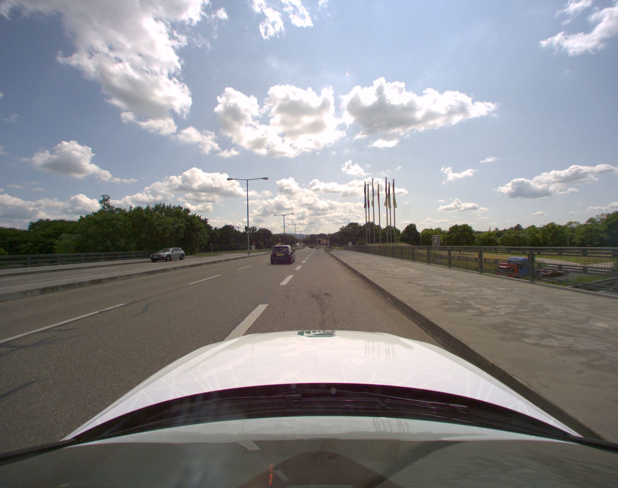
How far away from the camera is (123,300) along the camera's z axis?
6198 mm

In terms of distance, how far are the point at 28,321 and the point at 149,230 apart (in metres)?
36.3

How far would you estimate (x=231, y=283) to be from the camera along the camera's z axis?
9090mm

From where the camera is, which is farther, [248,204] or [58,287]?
[248,204]

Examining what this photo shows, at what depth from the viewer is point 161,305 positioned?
223 inches

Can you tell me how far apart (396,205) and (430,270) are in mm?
62276

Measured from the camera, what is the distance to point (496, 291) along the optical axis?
5.74 metres

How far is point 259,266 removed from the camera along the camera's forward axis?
53.3ft

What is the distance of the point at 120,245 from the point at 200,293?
3197 centimetres

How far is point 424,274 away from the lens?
9.14m

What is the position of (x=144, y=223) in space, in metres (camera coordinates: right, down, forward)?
(-24.60, -2.74, 33.71)

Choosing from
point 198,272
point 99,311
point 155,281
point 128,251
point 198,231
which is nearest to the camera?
point 99,311

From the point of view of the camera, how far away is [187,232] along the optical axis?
143ft

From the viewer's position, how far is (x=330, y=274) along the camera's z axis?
11700 millimetres

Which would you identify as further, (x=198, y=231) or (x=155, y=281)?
(x=198, y=231)

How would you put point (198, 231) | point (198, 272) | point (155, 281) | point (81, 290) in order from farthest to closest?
point (198, 231)
point (198, 272)
point (155, 281)
point (81, 290)

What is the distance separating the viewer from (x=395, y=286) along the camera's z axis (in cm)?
696

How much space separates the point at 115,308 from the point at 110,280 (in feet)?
17.9

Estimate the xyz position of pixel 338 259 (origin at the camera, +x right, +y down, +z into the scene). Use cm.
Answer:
(245, 165, 2284)

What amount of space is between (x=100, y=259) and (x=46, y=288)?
2927 cm

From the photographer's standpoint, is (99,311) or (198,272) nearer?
(99,311)

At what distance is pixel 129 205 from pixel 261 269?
3472 cm

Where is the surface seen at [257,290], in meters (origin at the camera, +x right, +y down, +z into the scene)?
(-1.83, 1.56, 7.63)
